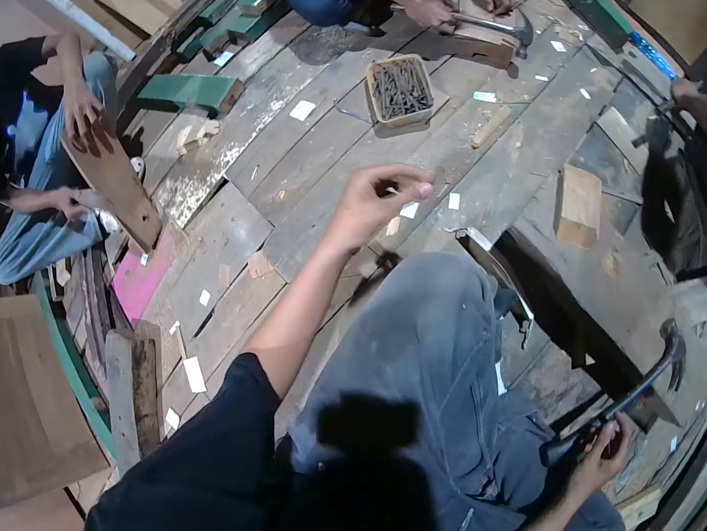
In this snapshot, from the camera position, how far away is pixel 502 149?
0.550 metres

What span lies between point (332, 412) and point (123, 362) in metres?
0.614

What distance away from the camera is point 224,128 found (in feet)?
2.315

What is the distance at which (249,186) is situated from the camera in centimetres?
65.9

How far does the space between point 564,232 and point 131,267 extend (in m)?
1.031

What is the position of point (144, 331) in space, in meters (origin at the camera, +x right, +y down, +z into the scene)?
(-0.582, 0.178, 0.710)

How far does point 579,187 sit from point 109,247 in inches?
47.20

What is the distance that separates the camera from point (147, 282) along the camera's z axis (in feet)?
2.377

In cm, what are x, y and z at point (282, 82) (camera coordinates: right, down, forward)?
(-18.7, -46.7, 68.8)

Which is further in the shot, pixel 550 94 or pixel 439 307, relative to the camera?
pixel 550 94

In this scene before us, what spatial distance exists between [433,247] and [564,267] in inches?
9.43

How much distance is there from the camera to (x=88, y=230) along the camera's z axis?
0.720 m

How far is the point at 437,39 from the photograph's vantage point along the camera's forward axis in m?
0.604

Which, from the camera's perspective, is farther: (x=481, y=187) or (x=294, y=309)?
(x=481, y=187)

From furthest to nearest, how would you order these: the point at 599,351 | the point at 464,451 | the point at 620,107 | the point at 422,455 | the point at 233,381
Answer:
the point at 620,107 → the point at 599,351 → the point at 464,451 → the point at 422,455 → the point at 233,381

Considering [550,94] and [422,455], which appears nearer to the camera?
[422,455]

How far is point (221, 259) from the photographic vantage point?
652mm

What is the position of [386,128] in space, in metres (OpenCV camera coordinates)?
(0.065, -0.282, 0.597)

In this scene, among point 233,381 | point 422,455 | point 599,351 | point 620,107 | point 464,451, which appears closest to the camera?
point 233,381

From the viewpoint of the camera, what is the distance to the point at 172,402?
0.651m

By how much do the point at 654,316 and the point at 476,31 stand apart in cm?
69.4

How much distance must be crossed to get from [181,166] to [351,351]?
0.702 m

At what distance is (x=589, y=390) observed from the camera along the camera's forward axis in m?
0.453
